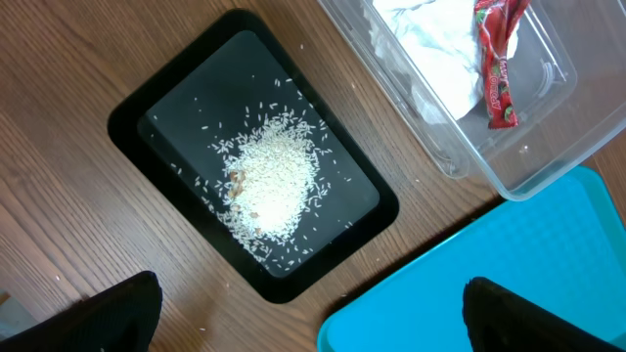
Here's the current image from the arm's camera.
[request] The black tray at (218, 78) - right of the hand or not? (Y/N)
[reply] N
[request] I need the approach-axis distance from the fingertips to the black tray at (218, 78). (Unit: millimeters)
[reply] 283 mm along the approach axis.
